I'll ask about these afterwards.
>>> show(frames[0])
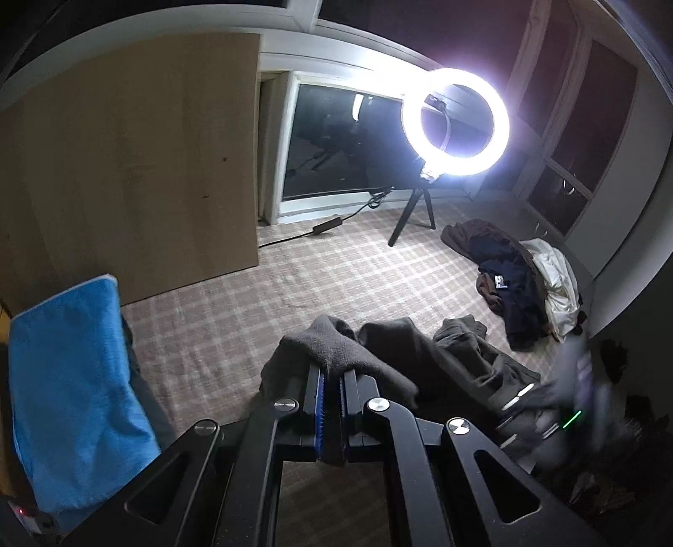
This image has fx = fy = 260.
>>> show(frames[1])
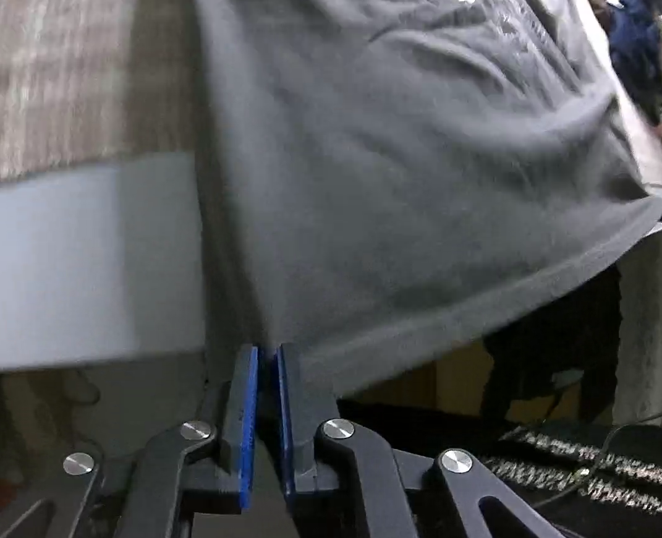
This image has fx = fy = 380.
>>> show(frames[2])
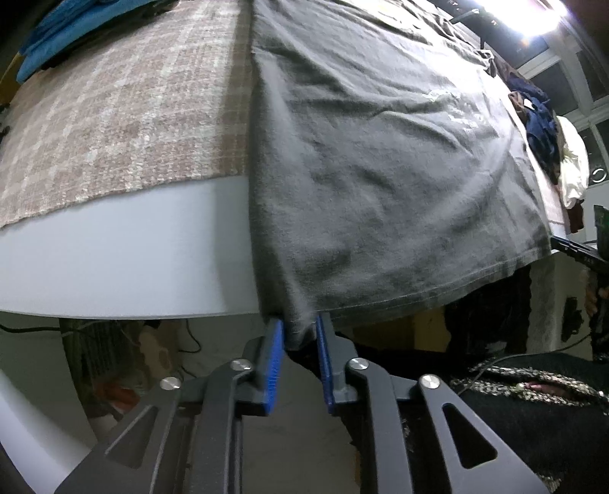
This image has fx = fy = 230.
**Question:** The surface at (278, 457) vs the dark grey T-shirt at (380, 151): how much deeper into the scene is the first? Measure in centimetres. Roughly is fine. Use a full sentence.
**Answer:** The surface at (278, 457) is more remote from the camera than the dark grey T-shirt at (380, 151) by 71 centimetres.

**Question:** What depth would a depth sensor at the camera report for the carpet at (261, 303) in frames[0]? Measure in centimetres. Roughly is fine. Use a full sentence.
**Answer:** From the lens, the carpet at (261, 303) in frames[0] is about 41 centimetres away.

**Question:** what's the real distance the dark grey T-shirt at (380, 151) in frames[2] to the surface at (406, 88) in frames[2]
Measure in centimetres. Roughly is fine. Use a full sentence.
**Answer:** distance from the dark grey T-shirt at (380, 151) in frames[2] to the surface at (406, 88) in frames[2] is roughly 10 centimetres

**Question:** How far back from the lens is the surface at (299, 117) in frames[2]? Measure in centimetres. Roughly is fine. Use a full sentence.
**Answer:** The range from the camera to the surface at (299, 117) in frames[2] is 14 centimetres.

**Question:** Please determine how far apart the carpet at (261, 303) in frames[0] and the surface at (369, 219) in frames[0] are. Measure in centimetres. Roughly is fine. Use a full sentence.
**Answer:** The carpet at (261, 303) in frames[0] and the surface at (369, 219) in frames[0] sit about 37 centimetres from each other.

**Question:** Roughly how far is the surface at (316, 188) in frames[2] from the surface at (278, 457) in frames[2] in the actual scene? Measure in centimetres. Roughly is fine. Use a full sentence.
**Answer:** The direct distance between the surface at (316, 188) in frames[2] and the surface at (278, 457) in frames[2] works out to 129 centimetres.

